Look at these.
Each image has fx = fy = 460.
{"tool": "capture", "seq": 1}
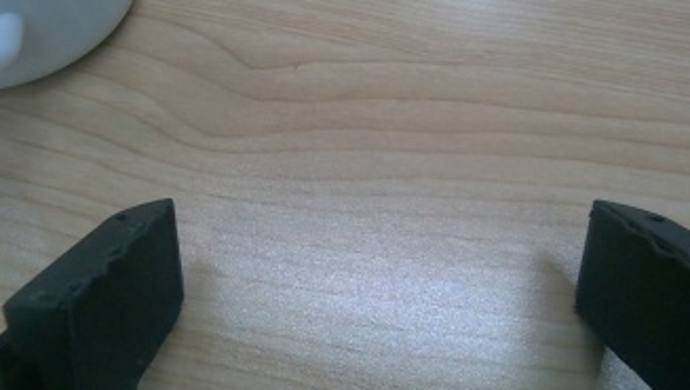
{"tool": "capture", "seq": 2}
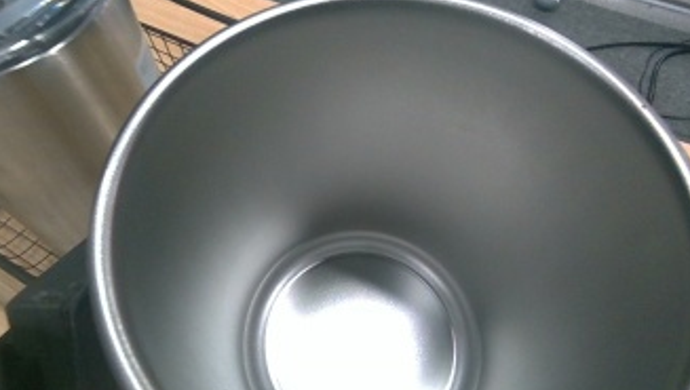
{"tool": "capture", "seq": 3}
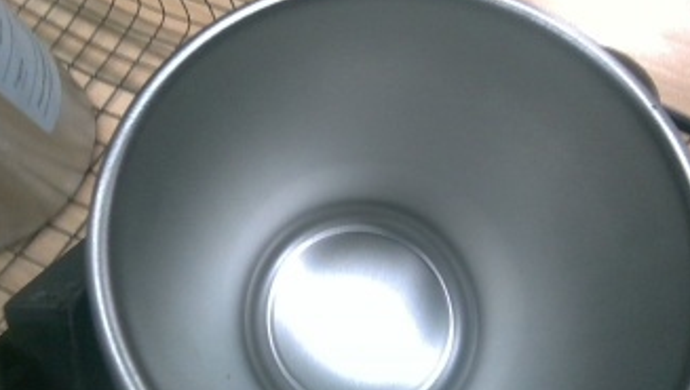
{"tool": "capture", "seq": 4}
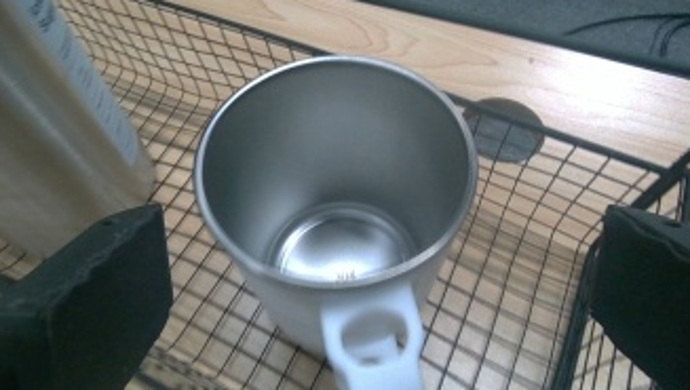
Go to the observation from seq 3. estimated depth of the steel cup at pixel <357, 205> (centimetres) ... 11.7
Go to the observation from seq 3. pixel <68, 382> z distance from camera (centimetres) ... 6.3
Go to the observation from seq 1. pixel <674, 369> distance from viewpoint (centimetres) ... 6.7
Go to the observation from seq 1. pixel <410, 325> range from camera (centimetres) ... 9.9
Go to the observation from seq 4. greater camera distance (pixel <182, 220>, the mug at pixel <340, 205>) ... pixel <182, 220>
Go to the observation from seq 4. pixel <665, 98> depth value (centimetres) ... 28.3
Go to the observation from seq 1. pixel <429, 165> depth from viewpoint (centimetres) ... 11.7
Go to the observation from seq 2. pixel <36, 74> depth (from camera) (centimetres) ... 13.9
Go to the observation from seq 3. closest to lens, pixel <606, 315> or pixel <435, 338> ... pixel <606, 315>
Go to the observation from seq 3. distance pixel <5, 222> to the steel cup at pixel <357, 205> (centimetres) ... 12.4
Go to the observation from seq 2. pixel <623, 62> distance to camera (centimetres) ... 129.7
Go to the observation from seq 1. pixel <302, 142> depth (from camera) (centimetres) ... 12.0
